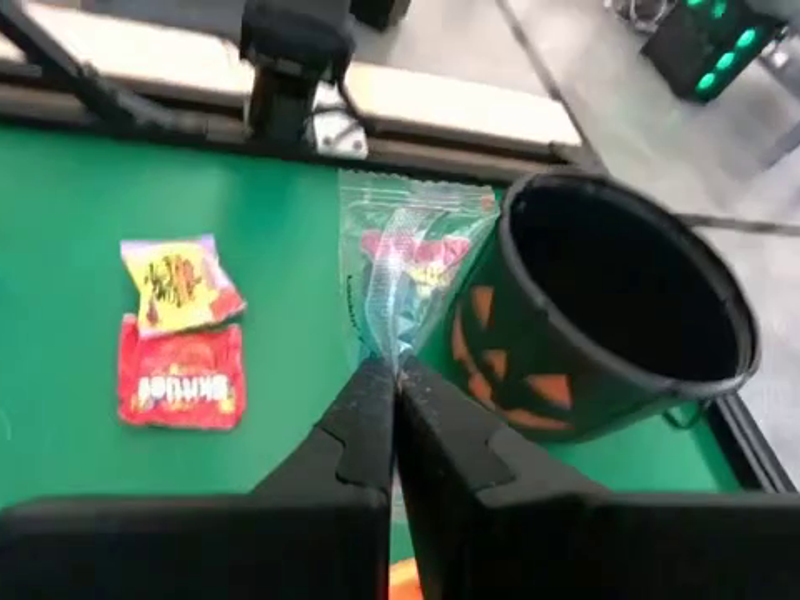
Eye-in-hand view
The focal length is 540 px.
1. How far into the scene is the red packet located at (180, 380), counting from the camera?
That's 35.0 cm.
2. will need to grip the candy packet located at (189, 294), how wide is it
It's about 6.1 cm across.
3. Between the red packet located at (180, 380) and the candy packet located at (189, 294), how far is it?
Roughly 6.2 cm in a straight line.
